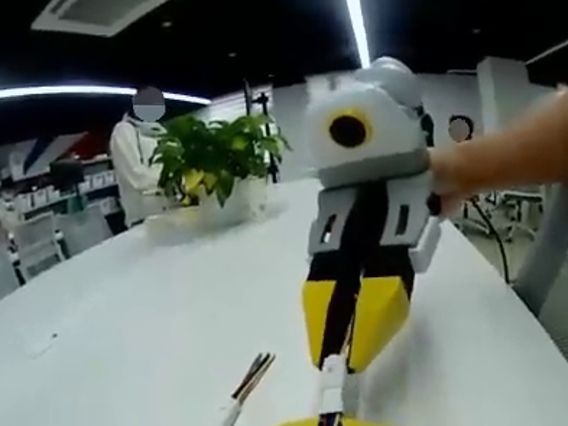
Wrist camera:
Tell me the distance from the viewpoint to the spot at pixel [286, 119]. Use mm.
5457 mm.

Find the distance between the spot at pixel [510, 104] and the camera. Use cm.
It's roughly 372.9 cm from the lens.

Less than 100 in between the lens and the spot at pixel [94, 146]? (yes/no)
No.

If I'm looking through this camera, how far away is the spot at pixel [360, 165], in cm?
19.6 cm, roughly.

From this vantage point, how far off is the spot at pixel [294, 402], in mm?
It's 177 mm away.

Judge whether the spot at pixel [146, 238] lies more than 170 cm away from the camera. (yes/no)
No.

